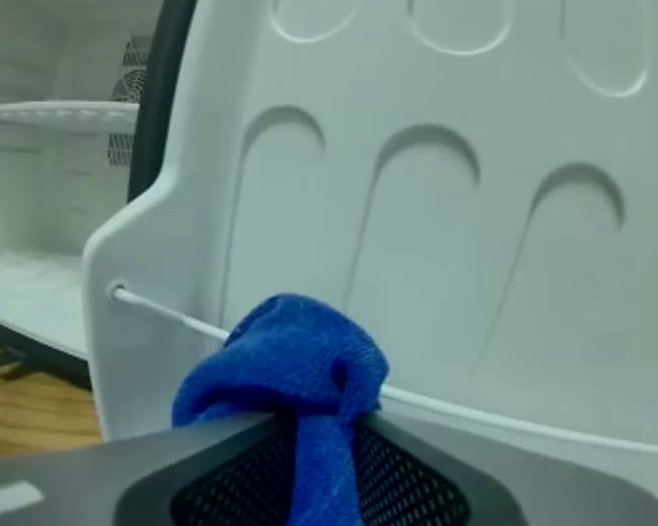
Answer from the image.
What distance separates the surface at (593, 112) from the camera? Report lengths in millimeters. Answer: About 80 mm
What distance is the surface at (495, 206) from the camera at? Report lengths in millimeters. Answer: About 99 mm
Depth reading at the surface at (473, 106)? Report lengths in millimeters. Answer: About 95 mm
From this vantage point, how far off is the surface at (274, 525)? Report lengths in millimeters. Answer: About 86 mm
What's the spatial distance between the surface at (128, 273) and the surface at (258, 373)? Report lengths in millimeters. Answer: About 63 mm
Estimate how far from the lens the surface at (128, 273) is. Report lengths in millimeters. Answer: About 104 mm
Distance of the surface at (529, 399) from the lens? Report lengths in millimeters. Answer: About 104 mm
